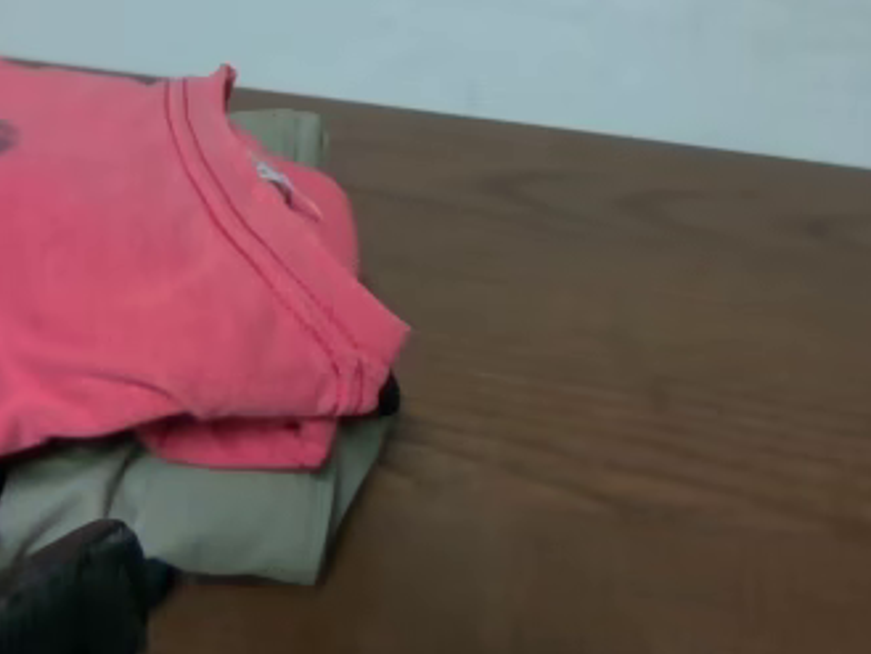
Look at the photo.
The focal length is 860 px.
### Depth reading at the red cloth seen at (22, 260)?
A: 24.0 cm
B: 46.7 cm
A

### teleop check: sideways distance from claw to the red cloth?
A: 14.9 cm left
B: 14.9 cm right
A

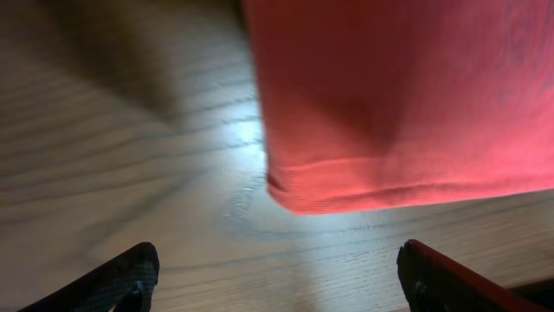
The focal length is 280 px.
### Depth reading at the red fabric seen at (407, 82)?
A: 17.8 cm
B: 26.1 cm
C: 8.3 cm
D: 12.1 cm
D

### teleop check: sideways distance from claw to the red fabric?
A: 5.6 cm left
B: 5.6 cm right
B

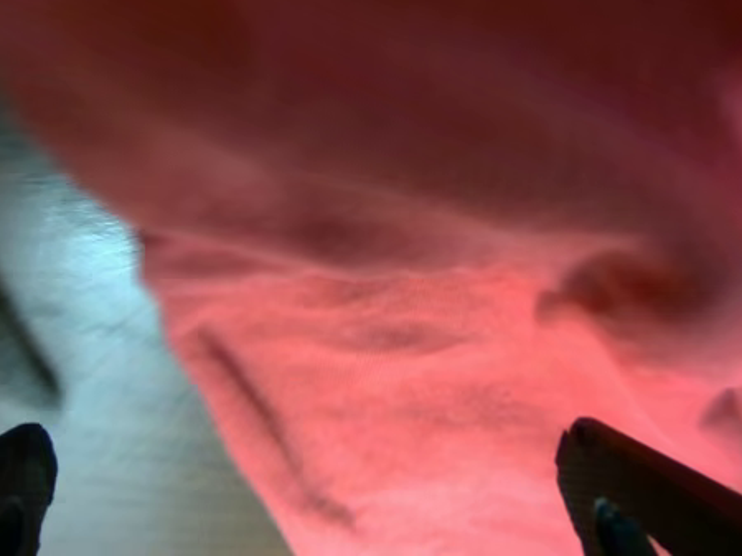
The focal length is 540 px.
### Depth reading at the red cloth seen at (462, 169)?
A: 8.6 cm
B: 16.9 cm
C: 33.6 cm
A

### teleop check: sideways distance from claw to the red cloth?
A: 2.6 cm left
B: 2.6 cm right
B

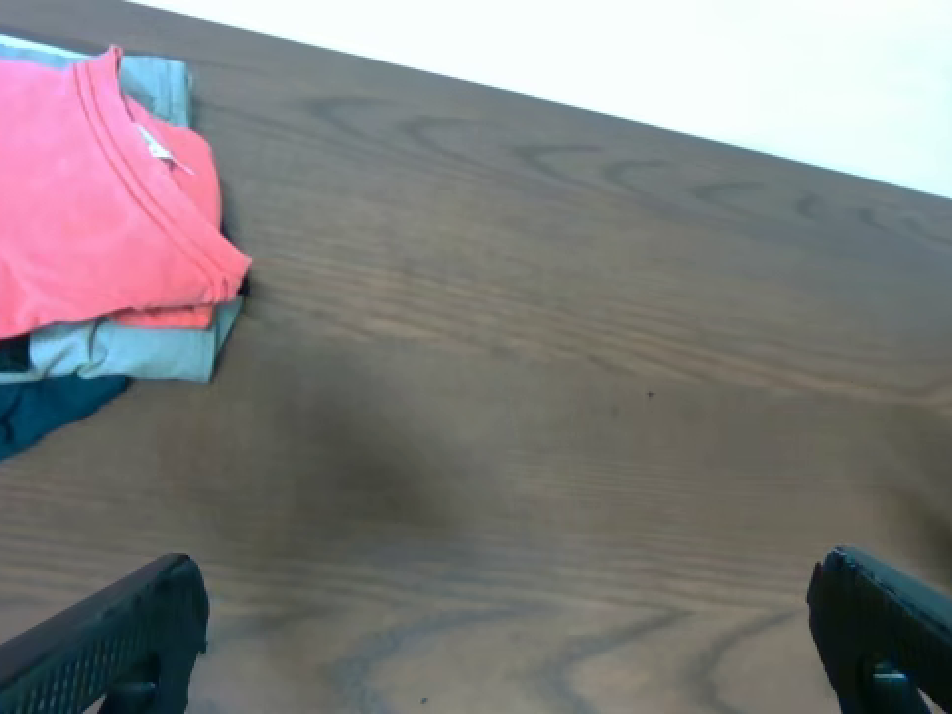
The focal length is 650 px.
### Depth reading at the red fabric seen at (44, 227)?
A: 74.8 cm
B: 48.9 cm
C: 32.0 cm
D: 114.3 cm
C

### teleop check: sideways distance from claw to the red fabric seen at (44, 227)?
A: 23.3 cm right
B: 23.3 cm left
B

